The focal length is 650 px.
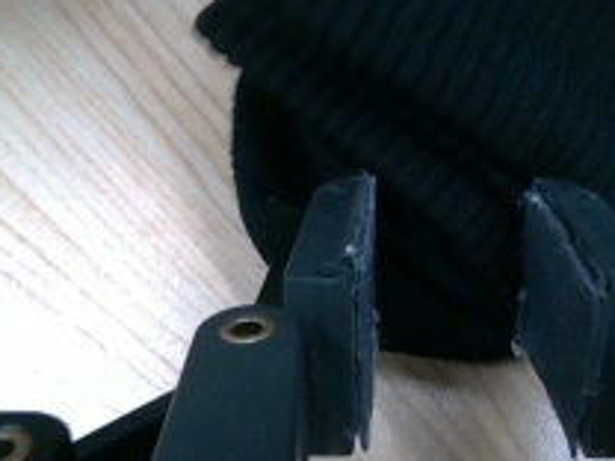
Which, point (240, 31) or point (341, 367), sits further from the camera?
point (240, 31)

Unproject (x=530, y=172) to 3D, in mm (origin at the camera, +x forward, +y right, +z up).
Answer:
(88, 32, 8)

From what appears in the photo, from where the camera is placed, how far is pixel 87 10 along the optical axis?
0.15 m

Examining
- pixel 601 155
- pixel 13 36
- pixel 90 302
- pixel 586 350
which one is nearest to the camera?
pixel 586 350

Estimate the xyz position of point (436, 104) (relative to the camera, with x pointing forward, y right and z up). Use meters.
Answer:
(0.087, 0.018, 0.017)

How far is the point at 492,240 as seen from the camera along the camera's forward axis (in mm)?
90

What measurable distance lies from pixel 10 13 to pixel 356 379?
123 millimetres

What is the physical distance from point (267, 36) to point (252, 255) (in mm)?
37

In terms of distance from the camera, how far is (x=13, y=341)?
0.12 meters

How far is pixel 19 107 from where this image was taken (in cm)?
13.9

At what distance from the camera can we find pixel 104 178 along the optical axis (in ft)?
0.43

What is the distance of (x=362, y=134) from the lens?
0.09m

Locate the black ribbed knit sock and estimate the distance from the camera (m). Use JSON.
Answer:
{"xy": [601, 19], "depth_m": 0.102}

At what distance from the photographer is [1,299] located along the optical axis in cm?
12.1

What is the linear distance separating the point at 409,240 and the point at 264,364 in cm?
3.7

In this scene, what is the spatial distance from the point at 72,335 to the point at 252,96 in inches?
2.04

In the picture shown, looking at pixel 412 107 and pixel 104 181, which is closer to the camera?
pixel 412 107

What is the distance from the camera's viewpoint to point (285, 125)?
102 mm
